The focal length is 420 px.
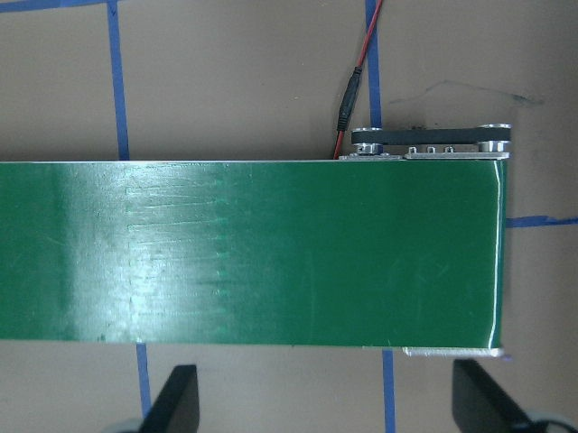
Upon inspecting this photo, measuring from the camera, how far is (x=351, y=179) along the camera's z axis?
325 mm

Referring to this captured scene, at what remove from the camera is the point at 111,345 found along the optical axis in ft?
1.37

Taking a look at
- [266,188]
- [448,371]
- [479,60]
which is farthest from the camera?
[448,371]

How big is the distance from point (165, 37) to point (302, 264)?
245mm

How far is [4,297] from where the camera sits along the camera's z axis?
0.35m

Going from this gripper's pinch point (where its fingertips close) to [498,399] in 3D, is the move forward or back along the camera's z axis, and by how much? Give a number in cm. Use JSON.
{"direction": "back", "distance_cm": 4.3}

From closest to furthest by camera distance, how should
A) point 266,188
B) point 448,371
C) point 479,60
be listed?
1. point 266,188
2. point 479,60
3. point 448,371

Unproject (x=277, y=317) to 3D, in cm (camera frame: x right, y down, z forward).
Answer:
(-1.4, 8.5, 33.9)

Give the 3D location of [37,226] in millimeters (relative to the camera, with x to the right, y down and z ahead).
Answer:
(-211, 11, 342)

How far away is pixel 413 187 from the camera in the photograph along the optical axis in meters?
0.32

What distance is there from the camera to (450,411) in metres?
0.41

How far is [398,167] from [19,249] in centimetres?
31.6

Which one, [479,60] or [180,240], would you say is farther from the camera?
[479,60]

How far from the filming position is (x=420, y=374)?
16.01 inches

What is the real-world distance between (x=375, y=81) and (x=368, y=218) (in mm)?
136

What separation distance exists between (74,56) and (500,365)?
502mm

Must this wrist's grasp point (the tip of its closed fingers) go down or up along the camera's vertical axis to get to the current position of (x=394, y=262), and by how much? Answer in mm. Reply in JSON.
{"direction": "up", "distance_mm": 22}

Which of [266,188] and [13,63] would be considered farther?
[13,63]

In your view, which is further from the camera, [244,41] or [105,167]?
[244,41]

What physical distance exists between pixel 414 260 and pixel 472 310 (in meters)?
0.06

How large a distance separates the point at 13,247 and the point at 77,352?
135 millimetres

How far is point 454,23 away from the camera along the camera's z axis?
0.37 meters

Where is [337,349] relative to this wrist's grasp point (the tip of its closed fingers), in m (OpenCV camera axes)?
(0.031, 0.073, 0.248)

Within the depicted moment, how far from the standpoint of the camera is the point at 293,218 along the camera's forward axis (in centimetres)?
33.1

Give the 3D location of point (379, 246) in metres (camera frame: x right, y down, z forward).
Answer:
(0.068, 0.026, 0.331)

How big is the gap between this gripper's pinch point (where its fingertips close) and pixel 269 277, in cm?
18.0

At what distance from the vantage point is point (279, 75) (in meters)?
0.38
